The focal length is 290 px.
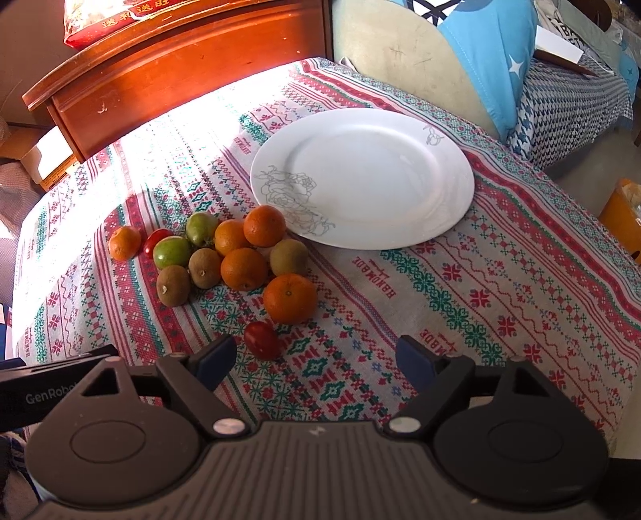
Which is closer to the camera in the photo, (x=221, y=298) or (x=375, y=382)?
(x=375, y=382)

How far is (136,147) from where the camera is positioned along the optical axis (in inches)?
12.75

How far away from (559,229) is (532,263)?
0.213 ft

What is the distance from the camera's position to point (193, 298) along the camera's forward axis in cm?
20.6

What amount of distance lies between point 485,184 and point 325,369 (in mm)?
222

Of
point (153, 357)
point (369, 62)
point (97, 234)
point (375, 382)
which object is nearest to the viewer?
point (375, 382)

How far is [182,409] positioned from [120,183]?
1.100 feet

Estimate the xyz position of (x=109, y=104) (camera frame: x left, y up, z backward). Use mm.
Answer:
(285, 227, -290)

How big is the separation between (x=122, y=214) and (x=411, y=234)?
0.28 m

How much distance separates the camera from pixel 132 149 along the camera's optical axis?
322mm

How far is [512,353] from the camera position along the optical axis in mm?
161

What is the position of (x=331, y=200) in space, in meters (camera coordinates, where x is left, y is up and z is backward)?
(-0.012, 0.056, -0.241)

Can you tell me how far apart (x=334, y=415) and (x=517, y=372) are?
10.8cm

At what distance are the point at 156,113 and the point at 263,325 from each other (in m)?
0.37

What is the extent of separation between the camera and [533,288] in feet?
0.60

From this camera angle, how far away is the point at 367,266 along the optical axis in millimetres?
206

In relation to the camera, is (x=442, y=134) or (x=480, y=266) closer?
(x=480, y=266)

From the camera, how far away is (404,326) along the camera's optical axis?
0.18 meters

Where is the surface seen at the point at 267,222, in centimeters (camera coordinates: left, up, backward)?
(3.2, 3.1, -19.5)

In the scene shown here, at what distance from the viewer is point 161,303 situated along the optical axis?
20.3 cm

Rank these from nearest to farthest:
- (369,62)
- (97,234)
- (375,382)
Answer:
(375,382) < (97,234) < (369,62)

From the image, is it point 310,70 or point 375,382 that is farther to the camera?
point 310,70

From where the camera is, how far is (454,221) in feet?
0.68
